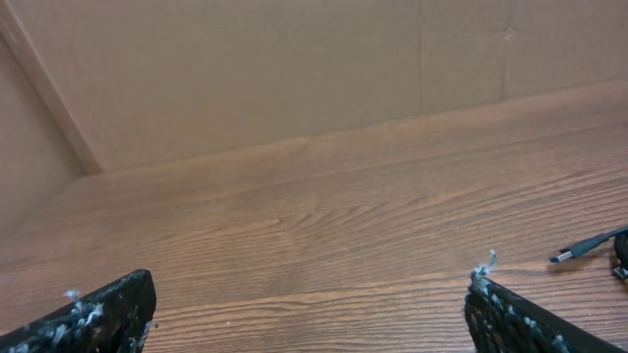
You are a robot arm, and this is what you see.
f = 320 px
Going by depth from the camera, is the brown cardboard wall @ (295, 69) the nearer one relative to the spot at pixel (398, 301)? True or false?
false

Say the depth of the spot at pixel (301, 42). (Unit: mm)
approximately 544 millimetres

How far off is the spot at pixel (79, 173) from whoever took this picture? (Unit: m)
approximately 0.681 metres

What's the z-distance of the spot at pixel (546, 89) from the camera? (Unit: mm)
approximately 577 millimetres

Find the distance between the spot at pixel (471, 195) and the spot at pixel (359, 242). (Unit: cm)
approximately 14.6 centimetres

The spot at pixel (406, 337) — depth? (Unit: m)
approximately 0.245 metres

